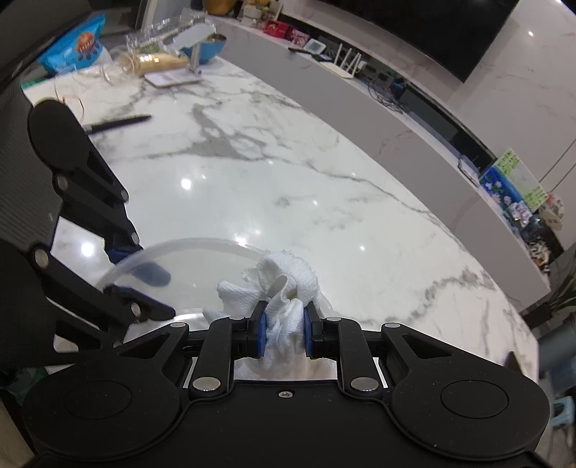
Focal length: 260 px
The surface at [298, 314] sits 12cm from the camera.
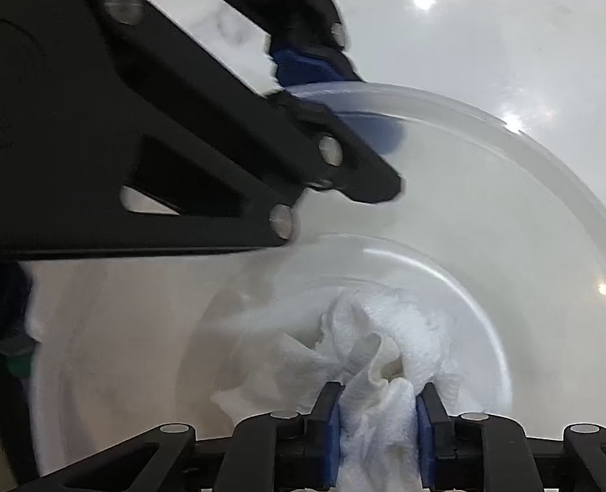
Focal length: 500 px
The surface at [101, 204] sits 7cm from the camera.
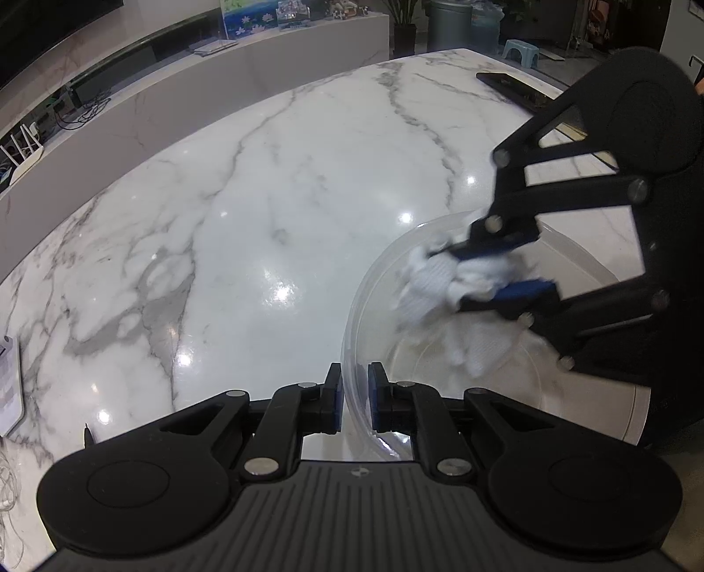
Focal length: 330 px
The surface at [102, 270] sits 26cm from the camera.
